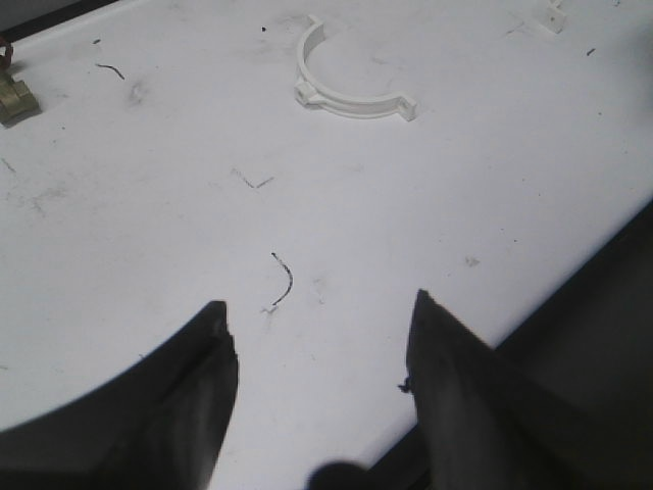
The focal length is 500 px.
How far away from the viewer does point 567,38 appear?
0.526m

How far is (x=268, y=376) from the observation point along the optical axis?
32.8 centimetres

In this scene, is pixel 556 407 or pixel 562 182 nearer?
pixel 556 407

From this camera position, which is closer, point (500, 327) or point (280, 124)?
point (500, 327)

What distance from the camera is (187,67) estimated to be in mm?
476

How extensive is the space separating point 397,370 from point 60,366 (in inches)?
8.60

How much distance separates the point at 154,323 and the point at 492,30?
437 mm

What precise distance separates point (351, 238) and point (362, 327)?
0.072 meters

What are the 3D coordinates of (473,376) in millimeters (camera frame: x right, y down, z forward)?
(25, 26, 85)

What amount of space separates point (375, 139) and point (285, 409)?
0.238 metres

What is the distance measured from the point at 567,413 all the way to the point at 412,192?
0.344 m

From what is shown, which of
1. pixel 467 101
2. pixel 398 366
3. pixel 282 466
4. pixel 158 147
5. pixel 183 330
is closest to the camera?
pixel 183 330

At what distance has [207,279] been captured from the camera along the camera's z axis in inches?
14.26

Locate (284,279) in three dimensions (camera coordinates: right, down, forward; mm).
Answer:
(-32, 42, 365)

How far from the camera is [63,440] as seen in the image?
6.4 cm

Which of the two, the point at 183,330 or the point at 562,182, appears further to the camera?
the point at 562,182

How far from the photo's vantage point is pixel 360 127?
17.61 inches

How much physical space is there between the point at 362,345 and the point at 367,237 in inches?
3.38

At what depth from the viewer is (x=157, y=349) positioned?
94mm

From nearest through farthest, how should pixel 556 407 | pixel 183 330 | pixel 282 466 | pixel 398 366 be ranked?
pixel 556 407, pixel 183 330, pixel 282 466, pixel 398 366

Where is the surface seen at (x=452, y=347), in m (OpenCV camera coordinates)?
(0.024, 0.024, 0.096)

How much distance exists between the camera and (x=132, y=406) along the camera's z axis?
0.073 meters

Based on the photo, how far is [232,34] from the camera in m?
0.504
